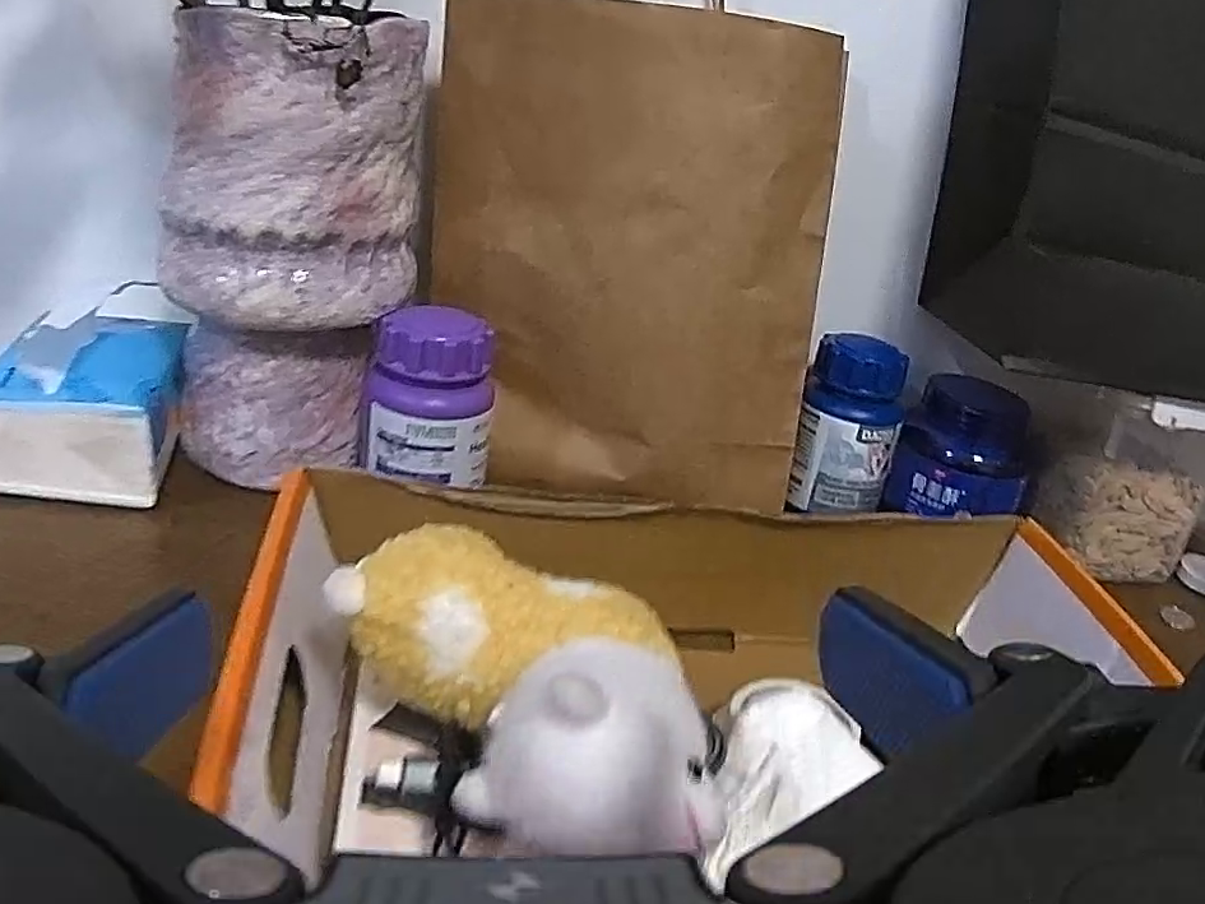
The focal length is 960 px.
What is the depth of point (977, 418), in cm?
50.2
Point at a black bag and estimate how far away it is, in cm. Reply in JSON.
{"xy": [1186, 24], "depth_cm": 37.5}
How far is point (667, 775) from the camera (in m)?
0.208
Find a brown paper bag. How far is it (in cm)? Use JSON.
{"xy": [634, 175], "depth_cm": 45.8}
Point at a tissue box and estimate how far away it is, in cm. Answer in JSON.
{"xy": [74, 411], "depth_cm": 42.3}
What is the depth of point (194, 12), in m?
0.397
